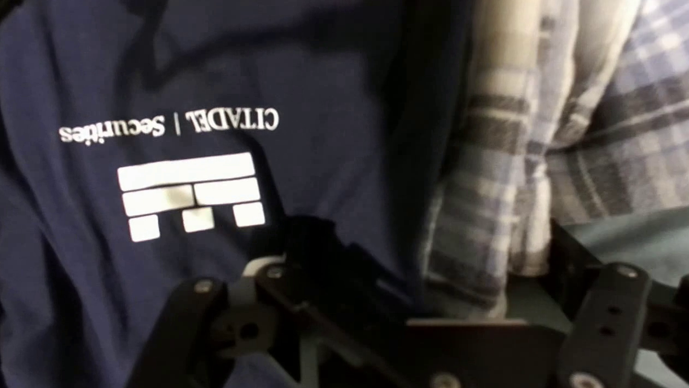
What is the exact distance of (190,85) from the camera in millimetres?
143

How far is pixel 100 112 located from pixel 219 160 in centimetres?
4.8

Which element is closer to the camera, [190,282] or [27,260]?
[190,282]

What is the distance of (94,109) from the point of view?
14.8 centimetres

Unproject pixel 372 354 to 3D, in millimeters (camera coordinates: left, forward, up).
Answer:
(-6, 79, -31)

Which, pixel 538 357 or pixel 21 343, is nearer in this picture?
pixel 538 357

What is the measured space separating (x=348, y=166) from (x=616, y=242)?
99mm

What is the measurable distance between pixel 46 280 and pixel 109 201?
53 mm

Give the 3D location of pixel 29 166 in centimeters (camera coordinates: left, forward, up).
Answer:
(11.9, 15.3, 1.0)

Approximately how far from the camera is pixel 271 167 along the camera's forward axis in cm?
14.2

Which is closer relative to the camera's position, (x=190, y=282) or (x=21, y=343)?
(x=190, y=282)

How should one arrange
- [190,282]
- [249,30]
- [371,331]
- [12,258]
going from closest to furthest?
1. [371,331]
2. [190,282]
3. [249,30]
4. [12,258]

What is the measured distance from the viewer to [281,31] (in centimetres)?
13.5

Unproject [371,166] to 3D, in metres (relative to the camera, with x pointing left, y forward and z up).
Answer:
(-0.009, 0.134, 0.009)

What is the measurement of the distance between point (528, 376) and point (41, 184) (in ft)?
0.567

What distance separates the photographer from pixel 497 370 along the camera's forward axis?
8.3 cm

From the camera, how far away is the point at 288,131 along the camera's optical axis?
0.140m

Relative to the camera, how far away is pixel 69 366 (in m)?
0.176

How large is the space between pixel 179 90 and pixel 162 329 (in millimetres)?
87

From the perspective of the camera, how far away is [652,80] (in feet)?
0.398

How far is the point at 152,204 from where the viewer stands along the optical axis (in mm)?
146

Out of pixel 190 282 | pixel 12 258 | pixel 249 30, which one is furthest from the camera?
pixel 12 258

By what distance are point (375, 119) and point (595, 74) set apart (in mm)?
70
